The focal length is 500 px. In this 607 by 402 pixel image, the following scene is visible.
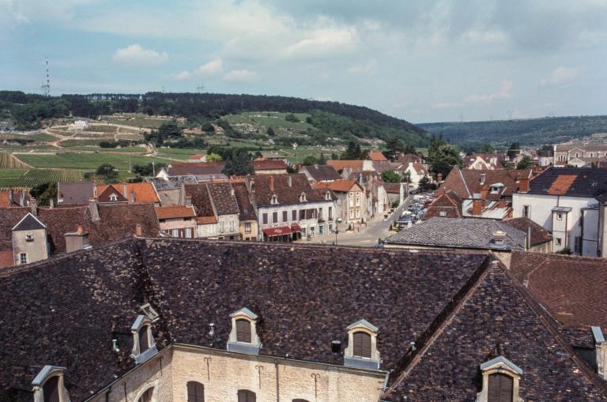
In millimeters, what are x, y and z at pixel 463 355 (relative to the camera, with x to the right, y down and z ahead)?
(5269, 5074, 16328)

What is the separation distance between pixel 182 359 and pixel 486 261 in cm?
1355

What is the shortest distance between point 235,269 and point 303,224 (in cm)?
5518

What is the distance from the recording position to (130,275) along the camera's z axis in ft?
76.7

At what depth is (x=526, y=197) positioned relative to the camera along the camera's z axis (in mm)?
58906

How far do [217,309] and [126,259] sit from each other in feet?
18.6

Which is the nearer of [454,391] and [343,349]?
[454,391]

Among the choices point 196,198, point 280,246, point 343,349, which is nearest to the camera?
point 343,349

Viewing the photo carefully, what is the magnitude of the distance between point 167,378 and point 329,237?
2309 inches

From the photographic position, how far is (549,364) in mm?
15562

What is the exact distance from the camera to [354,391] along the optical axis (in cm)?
1905

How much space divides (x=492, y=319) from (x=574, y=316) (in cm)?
1255

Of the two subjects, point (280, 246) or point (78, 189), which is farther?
point (78, 189)

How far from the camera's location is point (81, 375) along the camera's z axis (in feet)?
57.7

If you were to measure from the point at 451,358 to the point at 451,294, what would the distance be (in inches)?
139

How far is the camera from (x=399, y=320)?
1933 centimetres

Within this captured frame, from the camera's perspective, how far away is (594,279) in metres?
28.7

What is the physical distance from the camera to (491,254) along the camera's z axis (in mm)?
19938

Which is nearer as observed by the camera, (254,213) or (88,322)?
(88,322)

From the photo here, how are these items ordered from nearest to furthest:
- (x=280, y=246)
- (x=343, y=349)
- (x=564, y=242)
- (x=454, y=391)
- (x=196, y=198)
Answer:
1. (x=454, y=391)
2. (x=343, y=349)
3. (x=280, y=246)
4. (x=564, y=242)
5. (x=196, y=198)

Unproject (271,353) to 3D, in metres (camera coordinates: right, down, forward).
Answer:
(-1.29, 6.15, 19.98)

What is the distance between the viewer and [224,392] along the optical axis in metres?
21.3

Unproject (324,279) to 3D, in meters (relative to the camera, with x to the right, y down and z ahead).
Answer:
(0.91, 3.41, 21.62)
